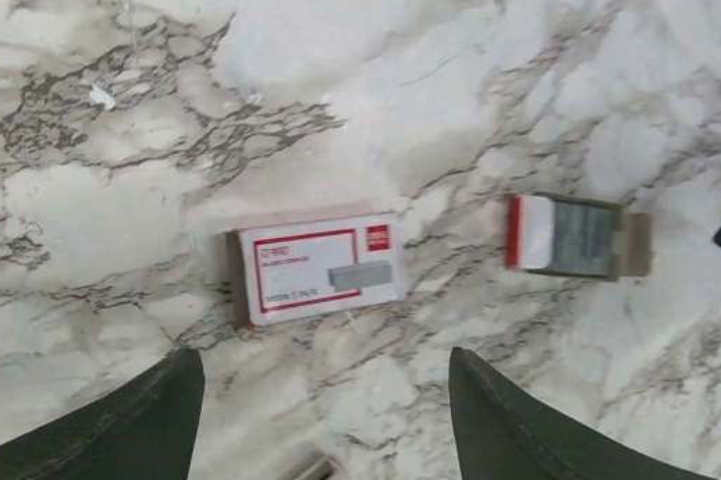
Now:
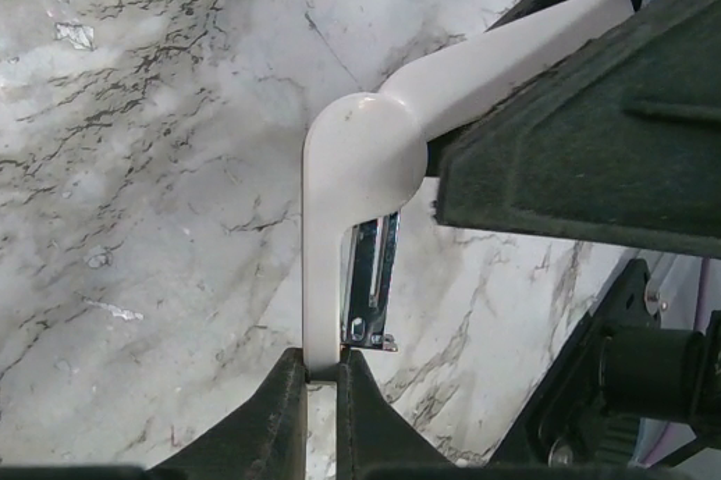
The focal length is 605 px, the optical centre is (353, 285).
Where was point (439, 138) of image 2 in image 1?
moved
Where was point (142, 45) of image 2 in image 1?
[522, 320]
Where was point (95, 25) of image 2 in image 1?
[502, 307]
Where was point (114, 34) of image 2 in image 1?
[510, 312]
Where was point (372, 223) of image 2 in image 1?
moved
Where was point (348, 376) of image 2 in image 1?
on the gripper
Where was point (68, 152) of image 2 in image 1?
hidden
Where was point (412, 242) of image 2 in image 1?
hidden
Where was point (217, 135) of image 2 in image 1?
[546, 382]
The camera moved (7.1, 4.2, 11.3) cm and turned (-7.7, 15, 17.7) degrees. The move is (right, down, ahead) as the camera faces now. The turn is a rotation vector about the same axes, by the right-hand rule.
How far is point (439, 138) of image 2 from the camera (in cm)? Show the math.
In image 1: it moved, so can't triangulate
Depth by eye ≈ 12.9 cm
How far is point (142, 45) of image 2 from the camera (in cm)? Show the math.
In image 1: (522, 320)
Lens distortion: small
Corrected for the turn = (522, 320) rotated by (7.7, -15, -17.7) degrees = (352, 212)
Parallax in x = 352 − 142 = 210 px
Pixels from centre = 352 − 353 = -1 px
Depth = (focal length × move right − pixels from centre × move ahead) ÷ parallax = (605 × 7.1 − (-1) × 11.3) ÷ 210 = (4295.5 − (-11.3)) ÷ 210 = 4306.8 ÷ 210 = 20.5 cm
